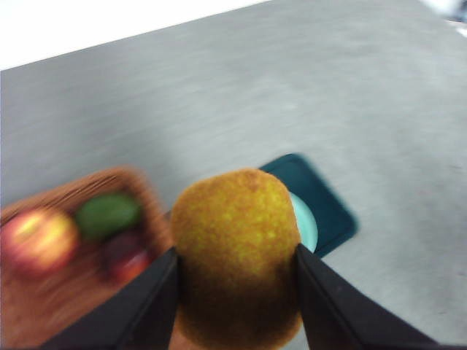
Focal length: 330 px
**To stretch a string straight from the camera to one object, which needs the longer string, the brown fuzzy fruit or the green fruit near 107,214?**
the green fruit

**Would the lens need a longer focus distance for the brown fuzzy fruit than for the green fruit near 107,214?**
no

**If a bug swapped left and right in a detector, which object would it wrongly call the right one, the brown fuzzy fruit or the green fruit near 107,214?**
the green fruit

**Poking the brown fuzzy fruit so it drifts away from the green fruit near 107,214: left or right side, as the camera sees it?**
left

